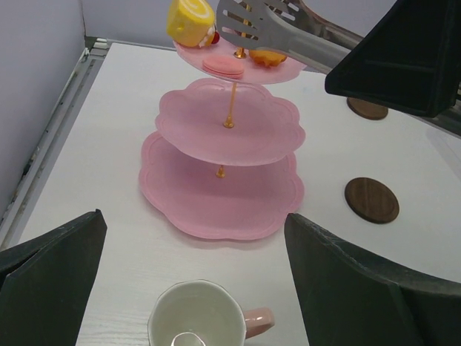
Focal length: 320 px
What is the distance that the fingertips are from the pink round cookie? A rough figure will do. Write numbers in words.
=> Twenty-three centimetres
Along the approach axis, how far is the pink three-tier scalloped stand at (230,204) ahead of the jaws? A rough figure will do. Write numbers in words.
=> Twenty centimetres
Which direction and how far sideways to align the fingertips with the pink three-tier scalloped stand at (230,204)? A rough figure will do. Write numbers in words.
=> Four centimetres to the right
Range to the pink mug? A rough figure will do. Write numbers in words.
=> Thirty-three centimetres
